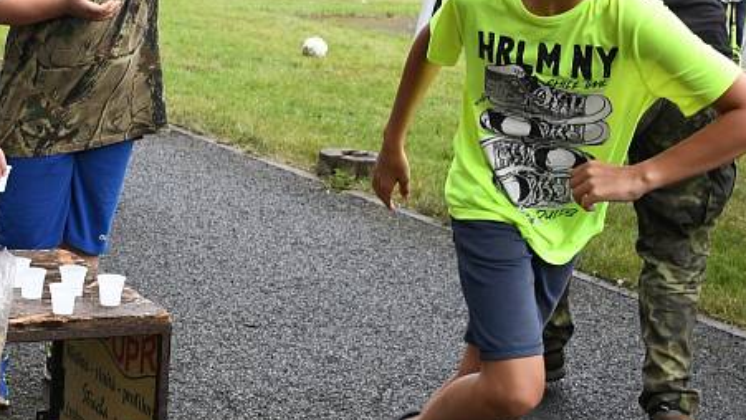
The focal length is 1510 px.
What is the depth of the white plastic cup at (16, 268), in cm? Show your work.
Edges: (12, 251), (17, 290)
Actual span ≈ 10.0 cm
Span in pixels = √((17 - 12)² + (290 - 251)²) = 39 px
Distance from the camera = focal length · actual span / span in pixels = 1510 · 10.0 / 39 = 387.2 cm
